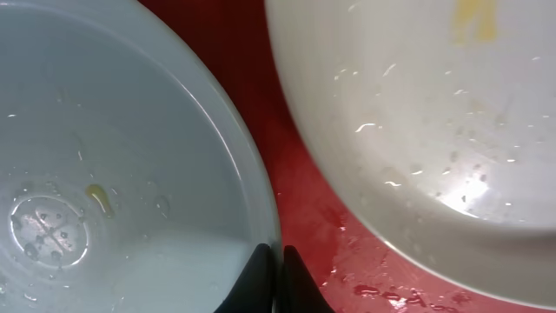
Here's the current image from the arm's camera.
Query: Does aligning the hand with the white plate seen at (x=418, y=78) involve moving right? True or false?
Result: true
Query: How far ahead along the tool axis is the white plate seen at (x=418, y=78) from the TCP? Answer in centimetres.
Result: 1.7 centimeters
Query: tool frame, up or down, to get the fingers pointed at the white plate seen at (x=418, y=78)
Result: up
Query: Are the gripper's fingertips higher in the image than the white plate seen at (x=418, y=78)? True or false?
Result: false
